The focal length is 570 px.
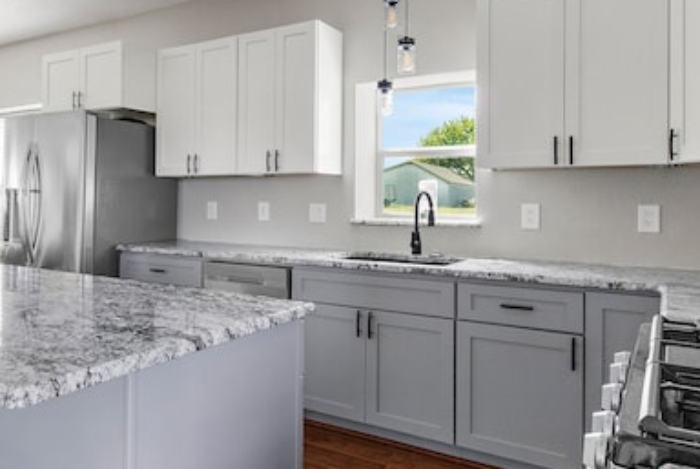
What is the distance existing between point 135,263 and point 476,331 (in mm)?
2206

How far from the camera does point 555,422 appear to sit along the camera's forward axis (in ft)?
8.11

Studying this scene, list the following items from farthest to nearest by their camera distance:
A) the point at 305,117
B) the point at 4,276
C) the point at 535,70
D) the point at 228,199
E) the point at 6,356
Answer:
the point at 228,199 → the point at 305,117 → the point at 535,70 → the point at 4,276 → the point at 6,356

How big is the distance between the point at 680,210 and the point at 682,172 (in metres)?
0.18

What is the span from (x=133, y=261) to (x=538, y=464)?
2585mm

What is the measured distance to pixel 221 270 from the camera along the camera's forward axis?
324 cm

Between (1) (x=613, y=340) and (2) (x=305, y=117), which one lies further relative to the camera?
(2) (x=305, y=117)

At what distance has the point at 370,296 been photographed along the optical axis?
2.85 metres

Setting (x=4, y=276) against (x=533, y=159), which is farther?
(x=533, y=159)

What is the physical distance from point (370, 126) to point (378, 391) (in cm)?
158

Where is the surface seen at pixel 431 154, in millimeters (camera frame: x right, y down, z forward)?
(475, -481, 3397)

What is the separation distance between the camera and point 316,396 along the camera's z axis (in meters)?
3.06

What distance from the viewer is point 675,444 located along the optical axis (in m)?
0.72

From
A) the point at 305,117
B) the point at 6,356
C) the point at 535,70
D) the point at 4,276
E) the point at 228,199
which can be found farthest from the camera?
the point at 228,199

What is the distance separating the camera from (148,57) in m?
4.34

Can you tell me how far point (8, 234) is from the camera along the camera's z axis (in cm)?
392

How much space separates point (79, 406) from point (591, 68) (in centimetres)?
240

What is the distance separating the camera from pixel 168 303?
1.65 metres

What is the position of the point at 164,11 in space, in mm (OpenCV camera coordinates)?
(-1425, -1712, 4253)

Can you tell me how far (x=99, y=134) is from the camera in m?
3.55

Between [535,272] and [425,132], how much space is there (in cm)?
124

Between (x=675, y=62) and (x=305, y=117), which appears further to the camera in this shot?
(x=305, y=117)

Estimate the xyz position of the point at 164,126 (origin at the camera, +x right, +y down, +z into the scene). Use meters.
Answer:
(-1.27, -0.74, 3.84)
